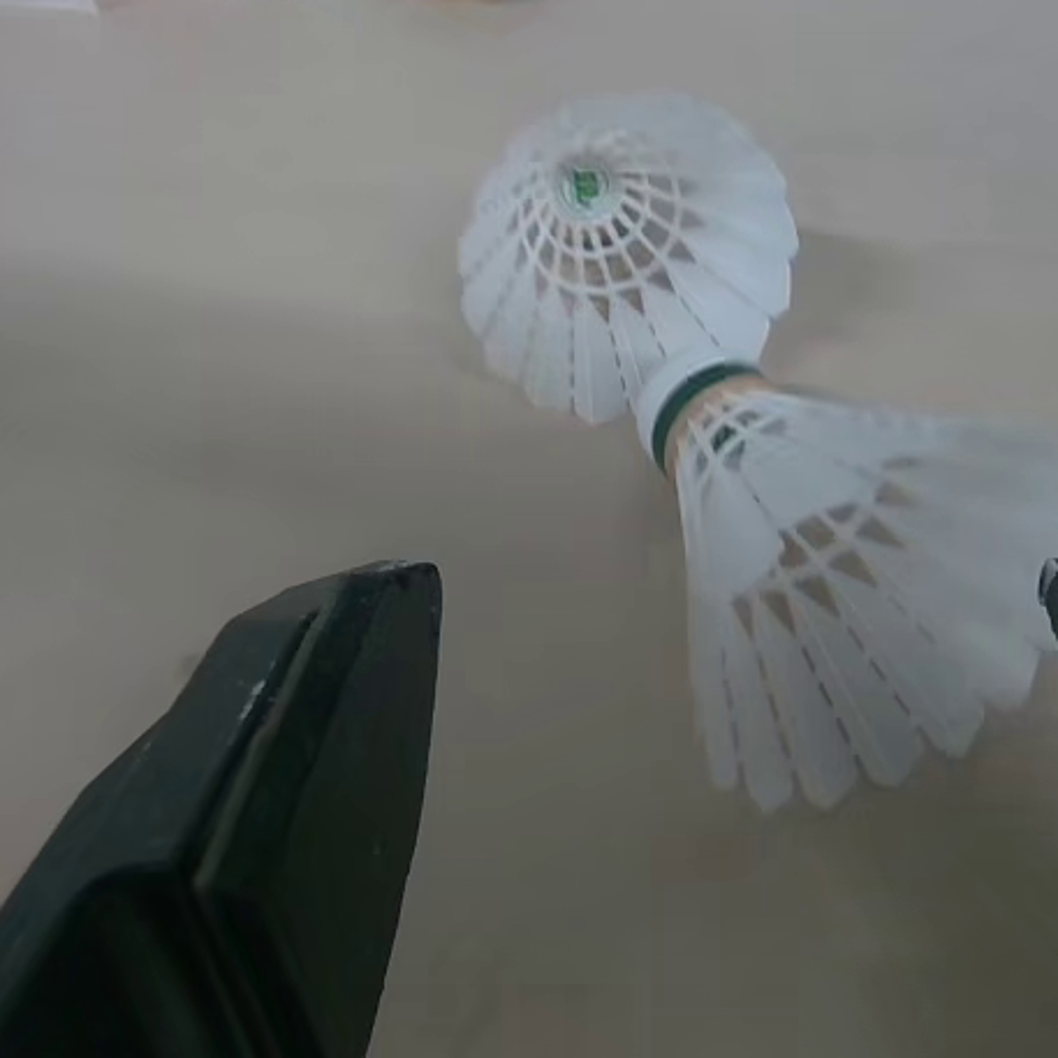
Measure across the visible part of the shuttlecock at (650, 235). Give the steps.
Real size ≈ 7.3 cm
Endpoints: (467, 314), (784, 179)
Apparent size = sqrt((784 - 467)^2 + (314 - 179)^2) = 345 px
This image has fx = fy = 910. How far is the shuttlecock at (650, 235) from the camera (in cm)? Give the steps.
Distance from the camera = focal length * real size / apparent size = 910 * 7.3 / 345 = 19.3 cm
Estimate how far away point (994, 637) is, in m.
0.128
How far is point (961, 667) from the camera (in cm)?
12.9
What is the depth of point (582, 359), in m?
0.189
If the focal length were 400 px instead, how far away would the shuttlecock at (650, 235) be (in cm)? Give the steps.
Distance from the camera = focal length * real size / apparent size = 400 * 7.3 / 345 = 8.5 cm
